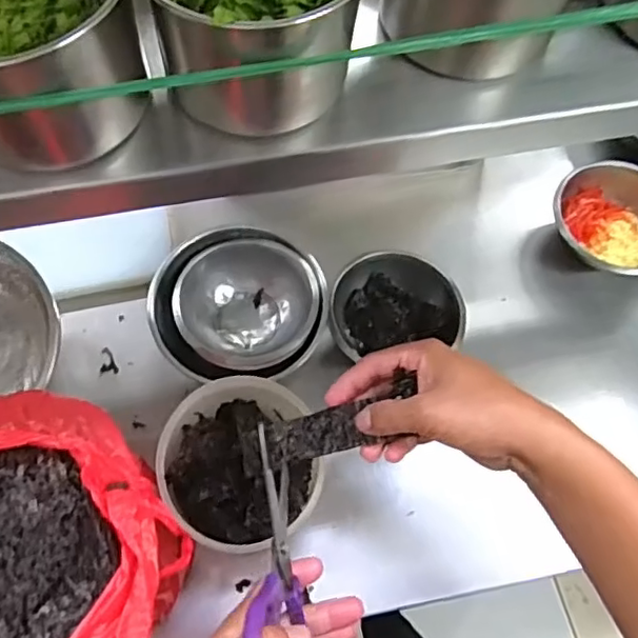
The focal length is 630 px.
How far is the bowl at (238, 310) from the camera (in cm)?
71.4
